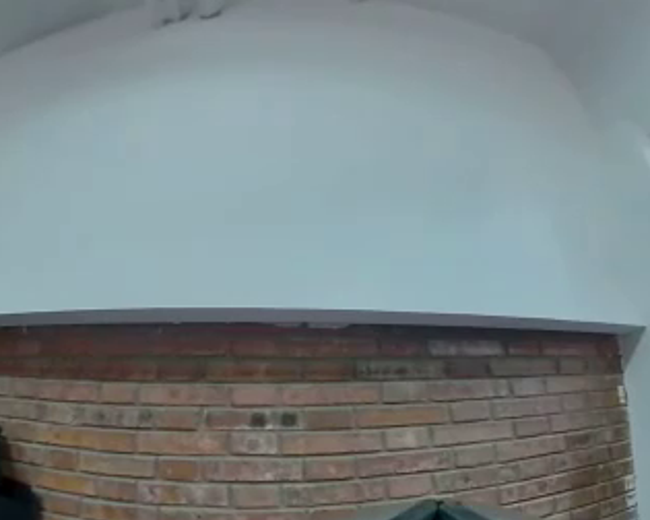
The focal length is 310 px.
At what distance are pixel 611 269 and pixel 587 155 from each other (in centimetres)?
52.4

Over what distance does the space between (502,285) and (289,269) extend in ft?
1.625

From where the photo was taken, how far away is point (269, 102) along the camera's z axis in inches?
39.07

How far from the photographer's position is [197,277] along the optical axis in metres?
0.705

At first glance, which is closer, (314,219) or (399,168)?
(314,219)

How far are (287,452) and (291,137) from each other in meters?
0.807

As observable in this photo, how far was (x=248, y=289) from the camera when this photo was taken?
2.240ft

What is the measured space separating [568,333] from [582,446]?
0.360 meters

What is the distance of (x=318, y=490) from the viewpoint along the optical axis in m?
0.583

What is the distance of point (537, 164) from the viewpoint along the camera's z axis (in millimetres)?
887

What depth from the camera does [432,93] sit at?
1.033 metres

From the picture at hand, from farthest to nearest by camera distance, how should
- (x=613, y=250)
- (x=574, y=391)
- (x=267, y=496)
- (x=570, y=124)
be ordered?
(x=570, y=124) → (x=613, y=250) → (x=574, y=391) → (x=267, y=496)

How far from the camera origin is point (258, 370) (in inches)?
28.76

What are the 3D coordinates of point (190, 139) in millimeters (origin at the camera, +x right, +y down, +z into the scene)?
(-382, -345, 923)

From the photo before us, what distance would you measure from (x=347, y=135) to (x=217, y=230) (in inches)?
17.08

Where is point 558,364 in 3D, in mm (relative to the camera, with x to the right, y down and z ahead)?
(663, 273, 688)

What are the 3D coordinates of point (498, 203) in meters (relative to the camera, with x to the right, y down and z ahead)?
(0.462, -0.181, 0.793)

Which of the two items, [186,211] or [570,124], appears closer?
[186,211]

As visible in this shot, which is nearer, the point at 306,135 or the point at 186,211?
the point at 186,211

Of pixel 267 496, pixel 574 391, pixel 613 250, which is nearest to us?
pixel 267 496

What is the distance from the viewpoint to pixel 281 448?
637mm

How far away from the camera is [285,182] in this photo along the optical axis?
2.699 ft

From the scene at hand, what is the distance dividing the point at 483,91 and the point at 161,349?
52.42 inches
